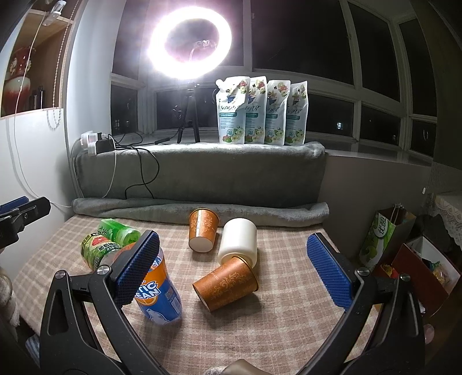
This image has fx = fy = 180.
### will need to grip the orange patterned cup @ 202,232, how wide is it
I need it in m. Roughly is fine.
0.06 m

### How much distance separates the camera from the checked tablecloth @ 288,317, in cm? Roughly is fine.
20 cm

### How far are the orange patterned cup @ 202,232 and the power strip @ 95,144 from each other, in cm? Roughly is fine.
45 cm

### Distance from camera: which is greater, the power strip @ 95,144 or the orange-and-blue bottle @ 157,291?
The power strip

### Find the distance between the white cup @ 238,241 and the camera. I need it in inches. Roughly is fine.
12 in

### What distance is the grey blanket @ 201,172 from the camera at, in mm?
460 mm

